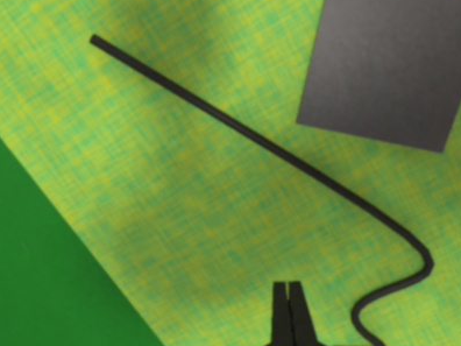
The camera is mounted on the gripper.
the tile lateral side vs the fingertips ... Right
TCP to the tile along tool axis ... 0.076 m
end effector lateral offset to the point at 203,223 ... 0.052 m to the left
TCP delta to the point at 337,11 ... 0.031 m to the right, then 0.137 m up, then 0.074 m forward
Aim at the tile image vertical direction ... Up
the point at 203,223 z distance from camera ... 0.264 m
